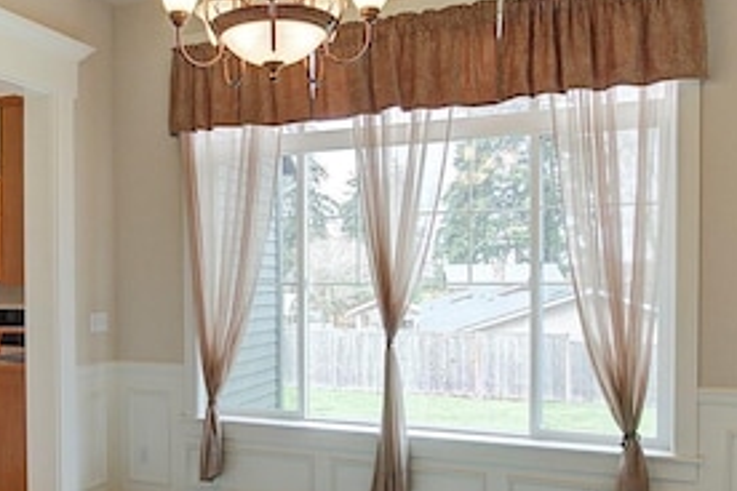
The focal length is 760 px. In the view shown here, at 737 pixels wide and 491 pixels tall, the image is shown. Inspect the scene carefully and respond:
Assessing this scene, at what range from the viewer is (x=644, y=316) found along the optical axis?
3606 mm

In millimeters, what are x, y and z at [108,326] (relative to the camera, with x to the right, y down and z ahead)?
(-1576, 492, 4388)

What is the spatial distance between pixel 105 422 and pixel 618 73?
3.28 m

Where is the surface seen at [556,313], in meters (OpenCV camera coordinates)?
(0.87, 0.33, 3.86)

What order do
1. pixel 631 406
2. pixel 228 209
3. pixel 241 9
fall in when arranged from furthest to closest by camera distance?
1. pixel 228 209
2. pixel 631 406
3. pixel 241 9

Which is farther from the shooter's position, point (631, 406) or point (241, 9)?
point (631, 406)

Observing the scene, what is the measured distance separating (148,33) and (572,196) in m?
2.54

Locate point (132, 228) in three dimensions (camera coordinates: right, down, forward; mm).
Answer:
(-1437, -102, 4439)

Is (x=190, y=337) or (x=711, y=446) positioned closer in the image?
(x=711, y=446)

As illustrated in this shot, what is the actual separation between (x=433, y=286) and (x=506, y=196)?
0.57 meters

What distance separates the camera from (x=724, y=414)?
3.59 meters

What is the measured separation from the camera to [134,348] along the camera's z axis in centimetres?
444

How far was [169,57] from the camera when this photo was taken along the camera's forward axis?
14.3 ft

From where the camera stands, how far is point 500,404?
3952 mm

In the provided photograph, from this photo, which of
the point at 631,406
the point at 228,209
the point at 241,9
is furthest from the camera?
the point at 228,209

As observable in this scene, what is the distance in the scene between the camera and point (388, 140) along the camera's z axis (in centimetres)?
399

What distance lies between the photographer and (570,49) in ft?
12.1

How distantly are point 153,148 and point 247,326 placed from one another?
1.20 metres

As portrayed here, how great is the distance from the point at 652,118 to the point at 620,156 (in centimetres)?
20

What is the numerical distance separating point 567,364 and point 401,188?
117 cm

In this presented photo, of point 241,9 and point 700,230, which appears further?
point 700,230

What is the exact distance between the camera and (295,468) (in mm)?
4134

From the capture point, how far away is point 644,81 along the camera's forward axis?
3.60m
